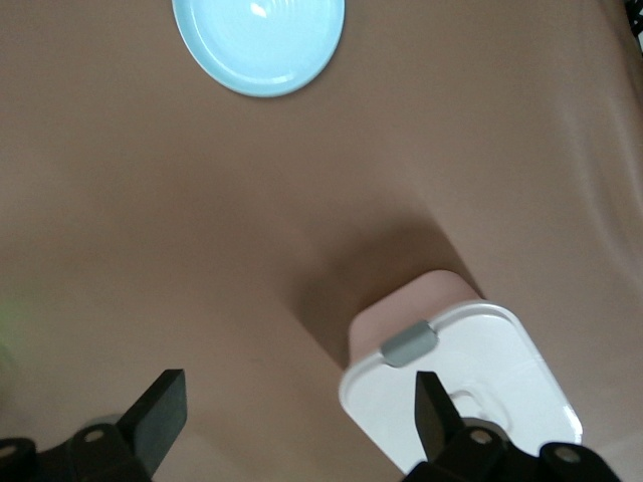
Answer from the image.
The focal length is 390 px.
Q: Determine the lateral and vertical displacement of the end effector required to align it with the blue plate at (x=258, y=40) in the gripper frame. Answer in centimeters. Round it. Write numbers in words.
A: left seven centimetres, then up twenty-seven centimetres
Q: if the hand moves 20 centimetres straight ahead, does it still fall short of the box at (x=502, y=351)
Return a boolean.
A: true
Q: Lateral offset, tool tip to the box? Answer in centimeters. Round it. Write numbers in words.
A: right twenty-two centimetres
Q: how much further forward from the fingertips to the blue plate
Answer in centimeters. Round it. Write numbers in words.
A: thirty centimetres
